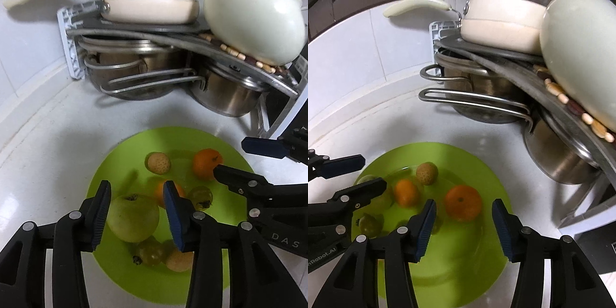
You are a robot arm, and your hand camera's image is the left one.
### What's the tan round fruit near (158,162)'s width (centimeters)? Number only.
2.7

### Find the depth of the white rack near (71,42). Measure in centimeters. Number only.
24.0

